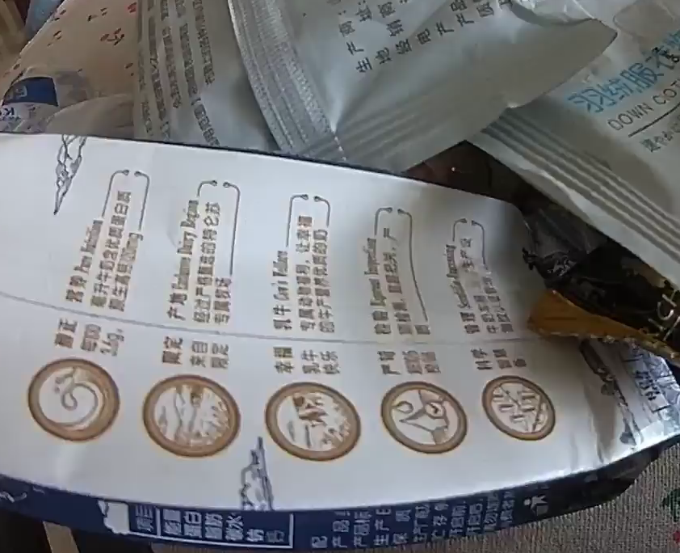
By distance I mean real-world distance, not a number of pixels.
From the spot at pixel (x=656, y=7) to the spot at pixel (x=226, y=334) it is 11.3 cm.
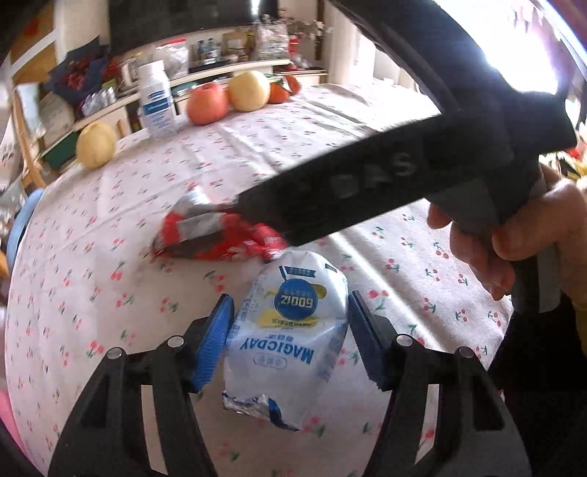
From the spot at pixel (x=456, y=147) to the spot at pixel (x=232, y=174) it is 21.1 cm.
